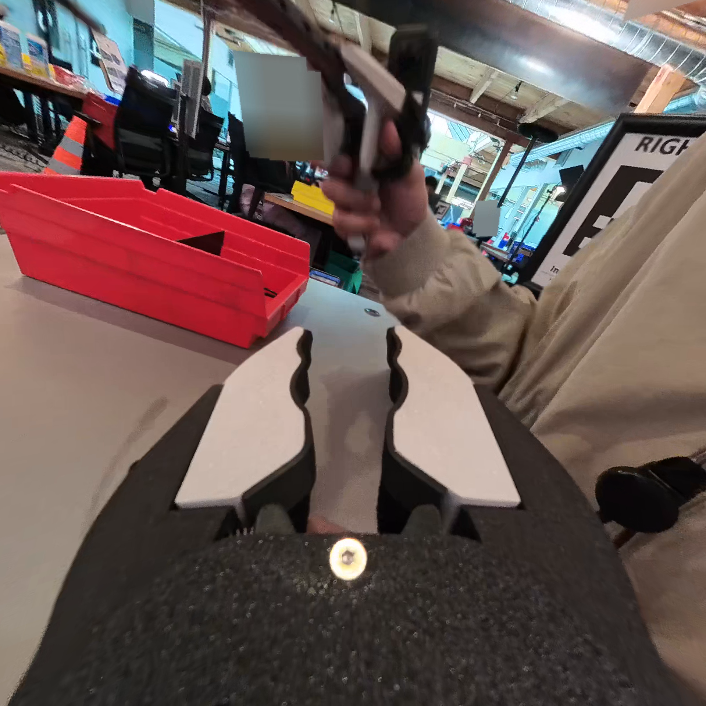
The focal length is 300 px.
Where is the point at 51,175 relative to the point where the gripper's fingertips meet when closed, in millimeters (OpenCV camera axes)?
(-338, -190, 190)

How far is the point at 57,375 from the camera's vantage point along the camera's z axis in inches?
9.44

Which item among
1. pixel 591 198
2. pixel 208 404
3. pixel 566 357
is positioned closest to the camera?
pixel 208 404

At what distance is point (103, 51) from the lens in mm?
2841

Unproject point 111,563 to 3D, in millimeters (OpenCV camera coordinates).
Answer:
(-42, 37, 52)

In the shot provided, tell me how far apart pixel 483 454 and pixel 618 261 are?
30.5 cm

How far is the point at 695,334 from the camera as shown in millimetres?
187

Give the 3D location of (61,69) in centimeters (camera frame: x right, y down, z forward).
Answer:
(-204.2, -198.5, 207.6)

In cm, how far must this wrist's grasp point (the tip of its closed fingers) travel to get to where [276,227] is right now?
212.2

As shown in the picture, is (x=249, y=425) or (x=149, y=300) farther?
(x=149, y=300)

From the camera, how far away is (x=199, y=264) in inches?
11.71

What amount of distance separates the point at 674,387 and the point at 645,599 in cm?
12.0

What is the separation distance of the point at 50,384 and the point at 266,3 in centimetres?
28.4

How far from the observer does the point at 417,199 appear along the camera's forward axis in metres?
0.296

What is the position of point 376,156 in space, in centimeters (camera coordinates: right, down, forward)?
(1.9, -16.0, 24.0)

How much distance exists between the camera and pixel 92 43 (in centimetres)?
484.4

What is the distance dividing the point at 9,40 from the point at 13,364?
295.4cm

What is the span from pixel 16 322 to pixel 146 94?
2.848m

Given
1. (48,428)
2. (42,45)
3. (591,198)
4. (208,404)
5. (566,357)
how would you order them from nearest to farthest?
1. (208,404)
2. (48,428)
3. (566,357)
4. (591,198)
5. (42,45)

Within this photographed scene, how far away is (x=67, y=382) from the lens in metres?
0.237

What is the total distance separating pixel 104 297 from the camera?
335 mm

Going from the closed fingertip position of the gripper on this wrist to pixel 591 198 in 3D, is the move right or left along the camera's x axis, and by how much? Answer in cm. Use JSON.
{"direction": "right", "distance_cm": 42.4}

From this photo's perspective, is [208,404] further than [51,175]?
No

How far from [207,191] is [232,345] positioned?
568.9 cm

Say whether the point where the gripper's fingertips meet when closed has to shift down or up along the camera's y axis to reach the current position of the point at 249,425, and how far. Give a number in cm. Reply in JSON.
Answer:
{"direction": "down", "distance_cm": 2.9}

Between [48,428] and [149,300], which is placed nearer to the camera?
[48,428]

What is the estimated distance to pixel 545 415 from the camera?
10.07 inches
